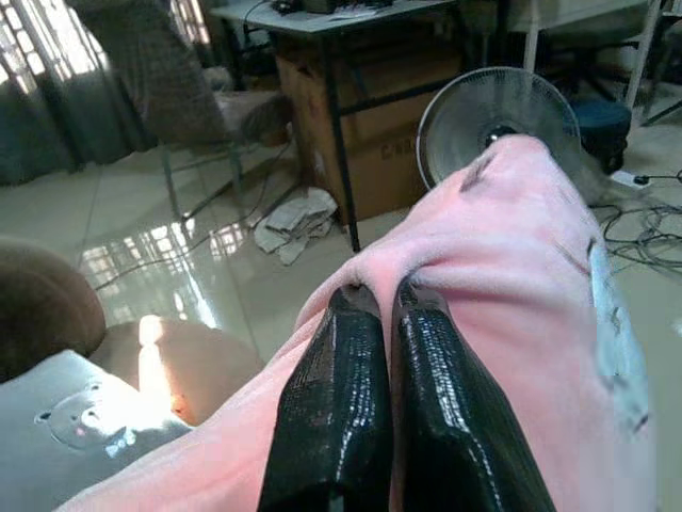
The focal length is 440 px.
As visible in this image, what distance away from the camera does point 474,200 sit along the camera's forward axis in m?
0.177

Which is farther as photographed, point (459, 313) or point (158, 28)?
point (158, 28)

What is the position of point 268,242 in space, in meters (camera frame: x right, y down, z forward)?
(-0.263, -0.047, 1.498)

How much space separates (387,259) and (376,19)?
110.9 cm

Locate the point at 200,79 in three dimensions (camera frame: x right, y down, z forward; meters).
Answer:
(-0.441, -0.544, 1.332)

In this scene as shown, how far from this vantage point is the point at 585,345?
0.427 ft

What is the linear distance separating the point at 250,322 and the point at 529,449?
1210mm

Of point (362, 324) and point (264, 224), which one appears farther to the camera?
point (264, 224)

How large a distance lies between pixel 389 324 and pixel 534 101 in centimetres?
130.5

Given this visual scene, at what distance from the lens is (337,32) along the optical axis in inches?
41.11

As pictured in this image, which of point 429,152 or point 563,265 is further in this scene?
point 429,152

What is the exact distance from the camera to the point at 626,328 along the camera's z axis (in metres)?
0.157

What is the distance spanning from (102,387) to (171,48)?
1086 millimetres

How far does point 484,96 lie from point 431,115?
157 mm

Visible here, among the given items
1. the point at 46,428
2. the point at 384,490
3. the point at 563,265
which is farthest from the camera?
the point at 46,428

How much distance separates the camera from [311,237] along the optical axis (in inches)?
59.01

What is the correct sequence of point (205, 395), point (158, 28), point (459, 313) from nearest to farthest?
point (459, 313)
point (205, 395)
point (158, 28)

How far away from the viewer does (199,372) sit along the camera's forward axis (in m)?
0.646

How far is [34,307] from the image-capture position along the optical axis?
65.7 cm

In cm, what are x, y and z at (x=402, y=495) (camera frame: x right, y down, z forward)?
(0.9, 3.6, 6.5)

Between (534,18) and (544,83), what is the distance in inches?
8.18

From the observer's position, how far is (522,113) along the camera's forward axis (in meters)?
1.200

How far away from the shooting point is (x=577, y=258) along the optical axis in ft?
0.499
